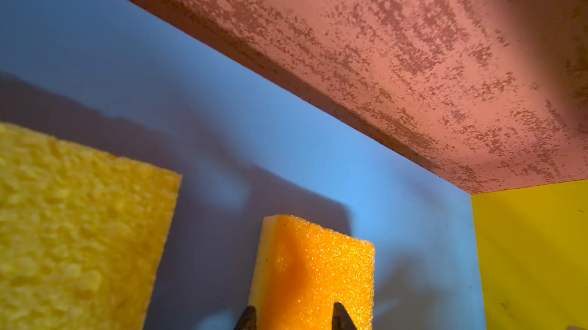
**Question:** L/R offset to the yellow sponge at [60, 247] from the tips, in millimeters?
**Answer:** The lateral shift required before the jaws line up with the yellow sponge at [60, 247] is 67 mm to the left.

